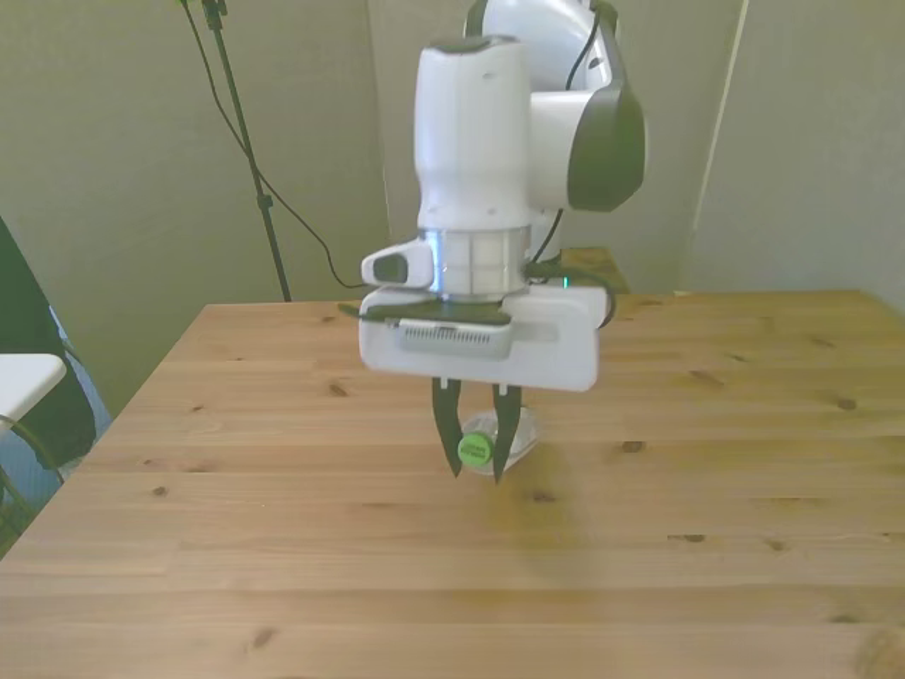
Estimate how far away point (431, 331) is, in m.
0.455
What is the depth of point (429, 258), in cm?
41.2
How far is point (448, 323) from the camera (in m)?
0.451
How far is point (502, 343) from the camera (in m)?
0.437
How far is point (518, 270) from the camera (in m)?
0.417
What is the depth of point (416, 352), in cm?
46.6
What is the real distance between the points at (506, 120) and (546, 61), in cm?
25.6
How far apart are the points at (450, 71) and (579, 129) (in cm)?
12.1
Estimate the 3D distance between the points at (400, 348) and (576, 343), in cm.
14.7
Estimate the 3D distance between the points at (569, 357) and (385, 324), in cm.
15.5
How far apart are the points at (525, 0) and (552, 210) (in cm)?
24.7
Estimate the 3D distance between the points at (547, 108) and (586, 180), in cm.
6.6
